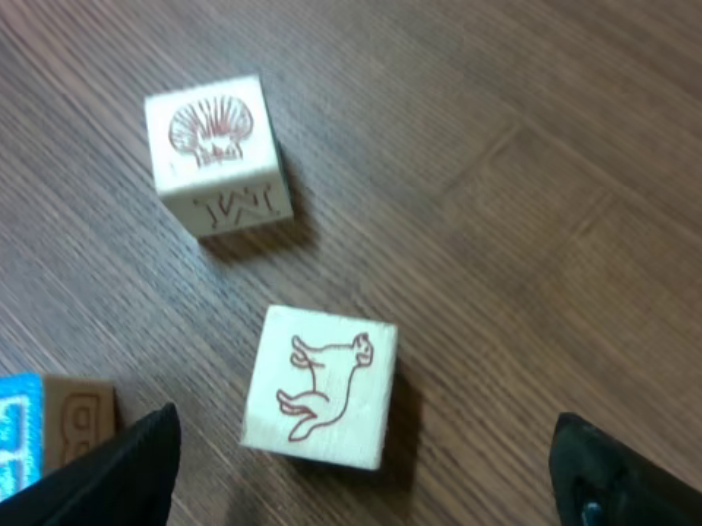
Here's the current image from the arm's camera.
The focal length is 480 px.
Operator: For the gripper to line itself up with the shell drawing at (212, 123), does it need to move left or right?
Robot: Left.
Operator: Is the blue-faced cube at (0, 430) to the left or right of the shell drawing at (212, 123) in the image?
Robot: Left.
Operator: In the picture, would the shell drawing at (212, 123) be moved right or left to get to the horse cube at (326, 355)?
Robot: Right.
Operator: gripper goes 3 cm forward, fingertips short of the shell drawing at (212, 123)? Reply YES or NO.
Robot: YES.
